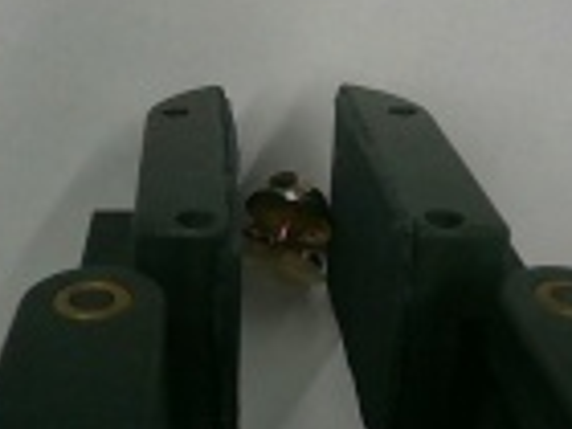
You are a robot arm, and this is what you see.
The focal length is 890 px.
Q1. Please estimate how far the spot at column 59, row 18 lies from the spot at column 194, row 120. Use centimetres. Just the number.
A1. 2.9

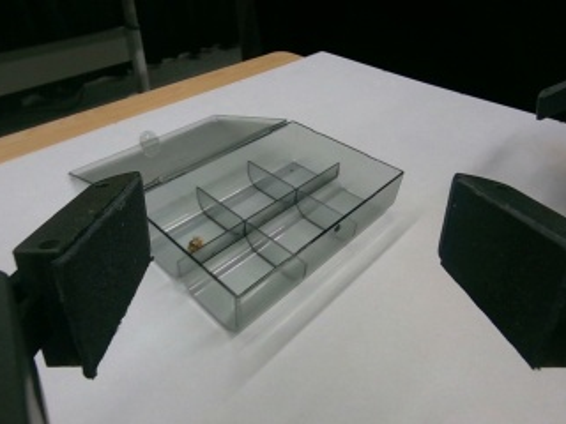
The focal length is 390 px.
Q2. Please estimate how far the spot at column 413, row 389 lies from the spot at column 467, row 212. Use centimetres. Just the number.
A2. 16.7

